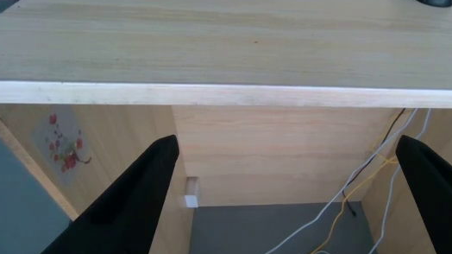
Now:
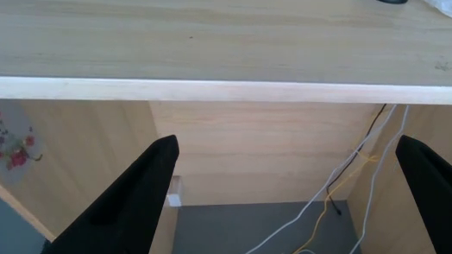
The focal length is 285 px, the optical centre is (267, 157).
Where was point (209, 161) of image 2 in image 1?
[227, 162]
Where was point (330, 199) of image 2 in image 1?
[346, 200]
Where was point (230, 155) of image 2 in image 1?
[249, 157]
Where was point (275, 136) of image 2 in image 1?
[294, 137]
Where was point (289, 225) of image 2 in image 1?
[305, 226]
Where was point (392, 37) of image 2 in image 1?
[448, 42]
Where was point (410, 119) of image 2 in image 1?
[432, 122]
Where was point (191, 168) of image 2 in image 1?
[208, 169]
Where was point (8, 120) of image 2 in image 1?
[62, 124]
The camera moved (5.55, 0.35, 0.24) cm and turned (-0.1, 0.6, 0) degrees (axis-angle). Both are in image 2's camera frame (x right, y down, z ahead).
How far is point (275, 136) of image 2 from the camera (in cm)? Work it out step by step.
In image 1: (294, 137)
Lens distortion: small
With the camera's turn undone = (294, 137) rotated by (0.1, -0.6, 0) degrees = (291, 137)
Parallax in x = 291 − 275 = 16 px
Pixels from centre = 291 − 267 = 24 px
Depth = (focal length × move right − pixels from centre × move ahead) ÷ parallax = (285 × 5.55 − 24 × 0.24) ÷ 16 = (1581.75 − 5.76) ÷ 16 = 1575.99 ÷ 16 = 98.5 cm
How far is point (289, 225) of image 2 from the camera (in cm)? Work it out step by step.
In image 1: (305, 226)
Lens distortion: small
With the camera's turn undone = (305, 226) rotated by (0.1, -0.6, 0) degrees = (302, 225)
Parallax in x = 302 − 289 = 13 px
Pixels from centre = 302 − 267 = 35 px
Depth = (focal length × move right − pixels from centre × move ahead) ÷ parallax = (285 × 5.55 − 35 × 0.24) ÷ 13 = (1581.75 − 8.4) ÷ 13 = 1573.35 ÷ 13 = 121.0 cm
